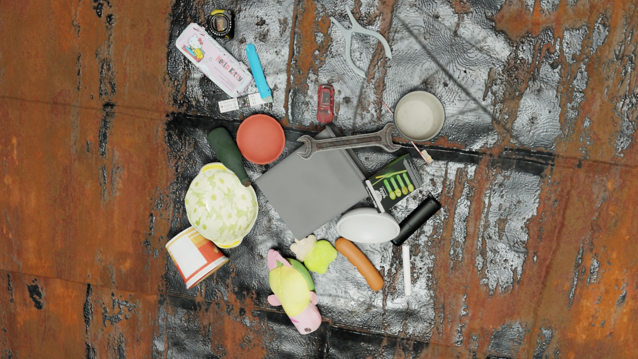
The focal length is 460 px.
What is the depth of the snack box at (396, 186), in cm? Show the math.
Edges: (371, 199), (416, 166)
Physical size across the line of sight ≈ 12.7 cm
Apparent size = sqrt((416 - 371)^2 + (199 - 166)^2) = 56 px
Depth = focal length * physical size / apparent size = 460 * 12.7 / 56 = 104.3 cm
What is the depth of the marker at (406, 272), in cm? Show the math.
Edges: (405, 244), (407, 295)
Physical size across the line of sight ≈ 12.8 cm
Apparent size = sqrt((407 - 405)^2 + (295 - 244)^2) = 51 px
Depth = focal length * physical size / apparent size = 460 * 12.8 / 51 = 115.5 cm
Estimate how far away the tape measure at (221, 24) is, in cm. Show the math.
Edges: (221, 9), (221, 37)
Physical size across the line of sight ≈ 6.5 cm
Apparent size = 37 - 9 = 28 px
Depth = focal length * physical size / apparent size = 460 * 6.5 / 28 = 106.8 cm
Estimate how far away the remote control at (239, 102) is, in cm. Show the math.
Edges: (219, 107), (261, 98)
Physical size across the line of sight ≈ 10.6 cm
Apparent size = sqrt((261 - 219)^2 + (107 - 98)^2) = 43 px
Depth = focal length * physical size / apparent size = 460 * 10.6 / 43 = 113.4 cm
